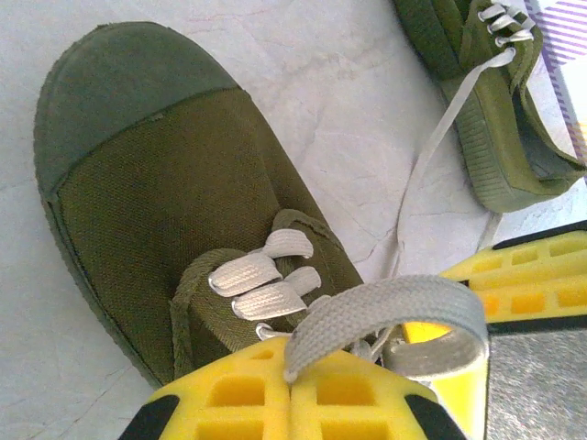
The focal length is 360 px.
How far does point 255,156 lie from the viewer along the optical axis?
142 mm

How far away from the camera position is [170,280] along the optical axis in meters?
0.118

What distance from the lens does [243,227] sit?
0.130m

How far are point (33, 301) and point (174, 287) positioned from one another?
58 mm

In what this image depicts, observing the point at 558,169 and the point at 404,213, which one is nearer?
the point at 404,213

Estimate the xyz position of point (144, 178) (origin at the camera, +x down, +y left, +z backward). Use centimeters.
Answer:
(-1.4, 4.8, -12.1)

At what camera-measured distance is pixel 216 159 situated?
13.3 cm

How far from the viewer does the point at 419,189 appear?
0.276m

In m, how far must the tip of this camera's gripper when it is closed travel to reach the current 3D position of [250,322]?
0.025

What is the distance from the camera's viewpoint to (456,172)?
31.0 cm

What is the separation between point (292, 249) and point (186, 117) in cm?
6.3

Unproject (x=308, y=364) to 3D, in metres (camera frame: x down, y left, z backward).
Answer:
(0.026, -0.004, -0.066)

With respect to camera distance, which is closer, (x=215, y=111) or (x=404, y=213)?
(x=215, y=111)

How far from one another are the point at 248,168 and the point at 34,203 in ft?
0.272

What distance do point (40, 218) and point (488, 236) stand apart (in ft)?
1.082

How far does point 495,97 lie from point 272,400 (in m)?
0.296

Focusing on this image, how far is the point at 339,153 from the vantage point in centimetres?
23.4

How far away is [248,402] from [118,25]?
13.6cm

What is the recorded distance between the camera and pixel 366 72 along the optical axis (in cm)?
26.4

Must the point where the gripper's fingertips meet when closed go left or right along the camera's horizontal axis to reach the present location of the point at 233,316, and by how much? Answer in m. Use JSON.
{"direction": "left", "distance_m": 0.018}

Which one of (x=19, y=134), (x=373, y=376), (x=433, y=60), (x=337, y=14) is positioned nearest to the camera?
(x=373, y=376)

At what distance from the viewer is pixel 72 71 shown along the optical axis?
0.399ft

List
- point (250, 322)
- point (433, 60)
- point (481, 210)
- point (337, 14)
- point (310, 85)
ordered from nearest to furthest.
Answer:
point (250, 322) < point (310, 85) < point (337, 14) < point (433, 60) < point (481, 210)

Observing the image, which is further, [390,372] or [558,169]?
[558,169]

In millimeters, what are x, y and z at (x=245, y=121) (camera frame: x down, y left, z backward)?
(-41, 18, -148)

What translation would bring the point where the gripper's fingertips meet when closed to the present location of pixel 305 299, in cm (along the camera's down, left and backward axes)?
(-0.9, -0.5, -2.8)

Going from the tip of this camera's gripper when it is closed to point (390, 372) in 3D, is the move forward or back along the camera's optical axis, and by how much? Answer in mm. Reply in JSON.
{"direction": "back", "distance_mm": 21}
